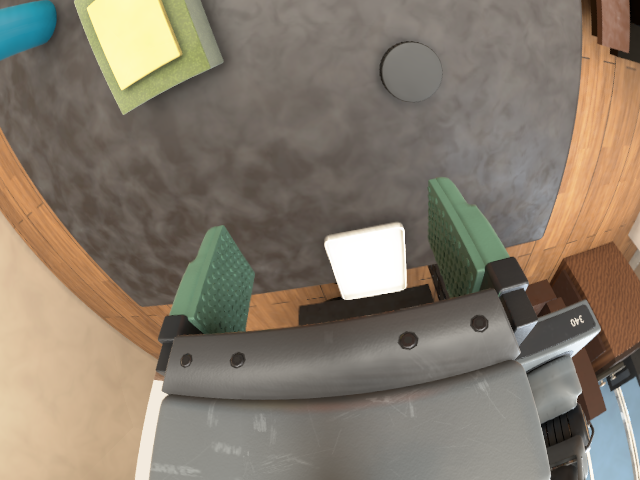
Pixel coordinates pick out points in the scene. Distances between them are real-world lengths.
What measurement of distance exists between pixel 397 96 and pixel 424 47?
0.063 metres

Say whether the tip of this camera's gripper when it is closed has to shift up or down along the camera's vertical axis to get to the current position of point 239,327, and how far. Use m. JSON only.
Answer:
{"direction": "down", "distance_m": 0.044}

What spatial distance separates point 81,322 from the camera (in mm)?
2015

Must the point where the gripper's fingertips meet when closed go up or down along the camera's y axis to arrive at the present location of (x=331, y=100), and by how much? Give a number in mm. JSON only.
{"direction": "up", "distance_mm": 149}

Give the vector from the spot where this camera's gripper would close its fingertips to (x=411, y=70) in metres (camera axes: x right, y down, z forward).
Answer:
(0.090, -0.171, 0.107)

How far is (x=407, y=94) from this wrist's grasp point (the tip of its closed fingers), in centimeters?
21.6

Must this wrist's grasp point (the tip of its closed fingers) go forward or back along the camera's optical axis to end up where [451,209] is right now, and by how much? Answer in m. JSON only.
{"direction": "back", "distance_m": 0.037}

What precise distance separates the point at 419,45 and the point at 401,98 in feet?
0.207

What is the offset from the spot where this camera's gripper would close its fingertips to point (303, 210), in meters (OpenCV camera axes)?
(-0.028, -0.037, 0.252)

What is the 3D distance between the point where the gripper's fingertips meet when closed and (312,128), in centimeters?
21.0

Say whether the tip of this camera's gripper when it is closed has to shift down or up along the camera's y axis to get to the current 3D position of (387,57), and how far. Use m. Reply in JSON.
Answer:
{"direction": "up", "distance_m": 0.179}

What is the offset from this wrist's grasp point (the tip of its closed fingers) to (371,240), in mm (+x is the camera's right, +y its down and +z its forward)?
(74, 5, 289)

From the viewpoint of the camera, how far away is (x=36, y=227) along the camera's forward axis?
138.2 centimetres

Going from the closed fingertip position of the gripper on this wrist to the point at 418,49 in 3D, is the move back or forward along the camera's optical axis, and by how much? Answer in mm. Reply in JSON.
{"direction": "forward", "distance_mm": 90}

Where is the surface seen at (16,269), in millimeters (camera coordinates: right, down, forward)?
(-2692, 262, 1365)

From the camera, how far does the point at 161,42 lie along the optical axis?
17.7cm

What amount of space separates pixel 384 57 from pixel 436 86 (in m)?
0.065

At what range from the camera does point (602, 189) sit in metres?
1.183

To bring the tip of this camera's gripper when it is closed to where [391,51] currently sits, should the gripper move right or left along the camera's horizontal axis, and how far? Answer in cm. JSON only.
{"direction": "right", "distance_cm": 6.6}

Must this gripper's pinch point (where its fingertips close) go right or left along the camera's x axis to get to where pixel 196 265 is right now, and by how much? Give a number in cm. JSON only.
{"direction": "left", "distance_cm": 5.7}
